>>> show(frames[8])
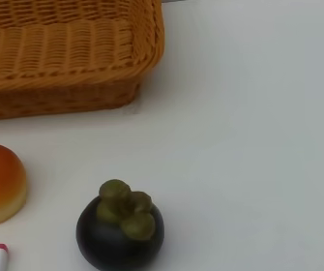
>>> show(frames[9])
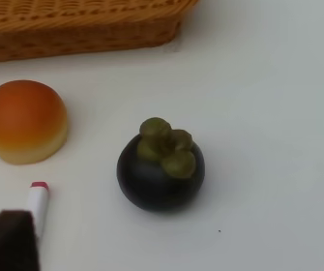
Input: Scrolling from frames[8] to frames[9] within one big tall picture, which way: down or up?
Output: down
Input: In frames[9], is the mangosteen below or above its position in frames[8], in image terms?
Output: above
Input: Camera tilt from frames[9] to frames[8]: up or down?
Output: up
